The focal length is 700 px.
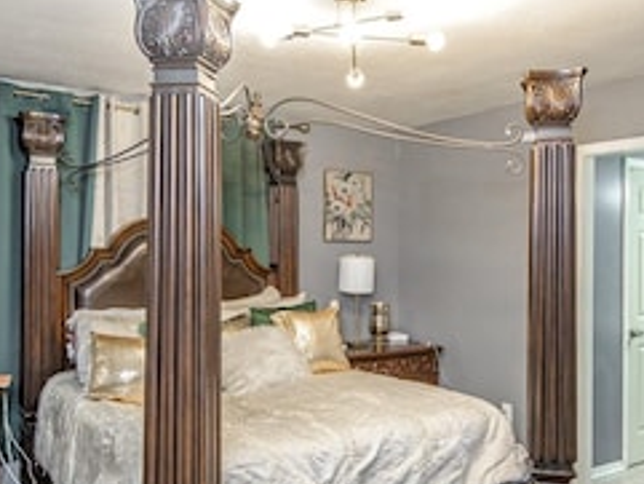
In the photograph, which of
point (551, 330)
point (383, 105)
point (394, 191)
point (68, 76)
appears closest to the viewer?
point (551, 330)

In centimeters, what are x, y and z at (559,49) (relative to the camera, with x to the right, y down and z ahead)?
(115, -92, 332)

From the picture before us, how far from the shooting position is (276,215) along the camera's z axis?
4.85 meters

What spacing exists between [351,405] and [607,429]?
7.83 feet

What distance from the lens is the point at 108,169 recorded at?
166 inches

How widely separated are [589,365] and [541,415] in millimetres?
1682

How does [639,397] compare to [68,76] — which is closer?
[68,76]

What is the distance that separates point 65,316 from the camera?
399 cm

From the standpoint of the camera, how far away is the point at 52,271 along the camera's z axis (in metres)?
3.94

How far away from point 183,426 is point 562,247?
171 cm

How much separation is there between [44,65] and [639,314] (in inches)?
160

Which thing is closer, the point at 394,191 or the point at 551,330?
the point at 551,330

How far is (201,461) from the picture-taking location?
2010 mm

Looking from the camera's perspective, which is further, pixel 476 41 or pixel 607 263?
pixel 607 263

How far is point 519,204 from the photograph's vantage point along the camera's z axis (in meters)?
4.55

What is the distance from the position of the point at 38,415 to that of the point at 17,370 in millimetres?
315

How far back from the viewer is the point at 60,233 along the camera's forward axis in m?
4.01

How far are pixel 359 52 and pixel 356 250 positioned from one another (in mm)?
2282

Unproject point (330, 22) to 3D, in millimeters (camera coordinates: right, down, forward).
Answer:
(38, -924, 2936)

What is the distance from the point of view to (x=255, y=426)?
2.76m

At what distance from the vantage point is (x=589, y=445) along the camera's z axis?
4.41 meters

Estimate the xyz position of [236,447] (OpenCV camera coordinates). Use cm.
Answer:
(-30, 72, 245)

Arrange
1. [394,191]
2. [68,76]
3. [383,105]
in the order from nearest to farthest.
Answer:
[68,76] < [383,105] < [394,191]
